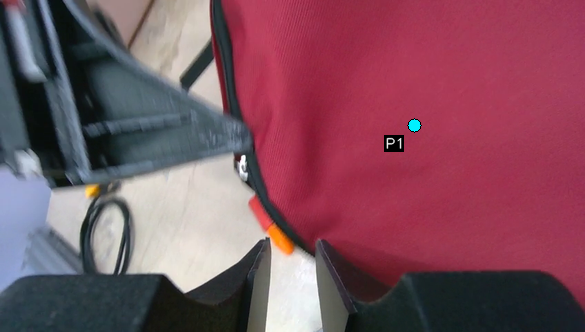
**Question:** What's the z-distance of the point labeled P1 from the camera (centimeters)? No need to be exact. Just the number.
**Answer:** 16

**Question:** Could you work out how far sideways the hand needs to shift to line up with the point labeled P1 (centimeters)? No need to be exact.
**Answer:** right by 7

